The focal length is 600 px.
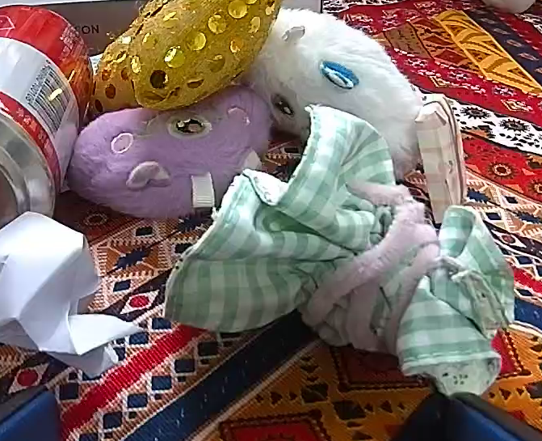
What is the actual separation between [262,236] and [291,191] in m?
0.011

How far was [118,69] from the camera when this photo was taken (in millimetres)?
215

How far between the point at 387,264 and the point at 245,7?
95 mm

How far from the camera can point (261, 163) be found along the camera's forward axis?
0.706ft

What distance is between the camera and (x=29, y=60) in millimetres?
191

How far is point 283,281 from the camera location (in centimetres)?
14.0

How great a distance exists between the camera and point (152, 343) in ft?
0.549

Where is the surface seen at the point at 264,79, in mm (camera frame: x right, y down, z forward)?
(-2, -51, 214)

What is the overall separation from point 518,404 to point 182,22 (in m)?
0.150

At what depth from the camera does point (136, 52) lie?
0.184 metres

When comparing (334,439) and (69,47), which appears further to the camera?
(69,47)

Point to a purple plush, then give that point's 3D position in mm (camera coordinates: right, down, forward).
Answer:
[165, 144], at (-35, -26, 198)

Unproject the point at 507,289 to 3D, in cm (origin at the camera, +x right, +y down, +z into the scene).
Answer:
(5.8, 1.6, 14.0)

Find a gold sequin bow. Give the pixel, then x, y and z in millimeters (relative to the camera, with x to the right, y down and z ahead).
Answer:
(206, 23), at (-20, -61, 179)

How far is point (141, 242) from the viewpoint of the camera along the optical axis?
20.3 centimetres

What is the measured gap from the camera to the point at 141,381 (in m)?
0.156

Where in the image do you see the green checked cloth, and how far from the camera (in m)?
(327,241), 0.135 m

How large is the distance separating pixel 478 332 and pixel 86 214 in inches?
5.67

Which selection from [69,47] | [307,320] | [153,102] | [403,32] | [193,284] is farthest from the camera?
[403,32]

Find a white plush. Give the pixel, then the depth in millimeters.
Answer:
(327,71), 203 millimeters

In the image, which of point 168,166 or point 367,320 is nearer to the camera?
point 367,320
